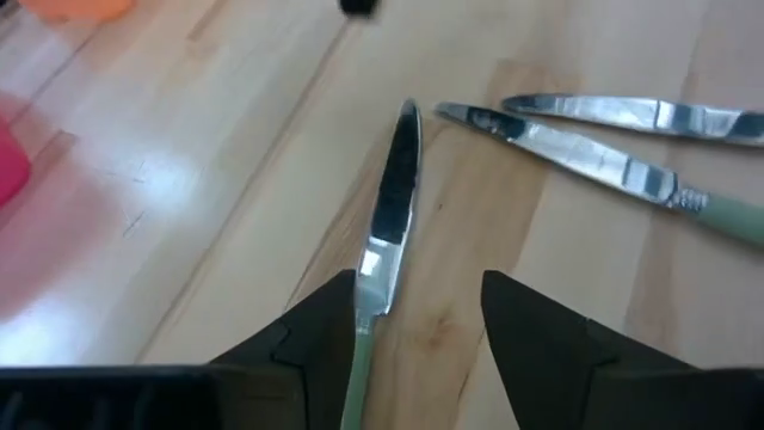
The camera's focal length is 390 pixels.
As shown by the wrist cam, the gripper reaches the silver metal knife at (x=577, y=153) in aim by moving up.
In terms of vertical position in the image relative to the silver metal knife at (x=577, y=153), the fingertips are further down.
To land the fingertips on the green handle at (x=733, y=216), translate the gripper 5 inches to the right, 0 inches up and 2 inches forward.
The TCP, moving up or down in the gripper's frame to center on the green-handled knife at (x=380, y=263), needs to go 1 inch down.
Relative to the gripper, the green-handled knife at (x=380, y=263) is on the left.
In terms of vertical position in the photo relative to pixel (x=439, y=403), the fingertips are further up.
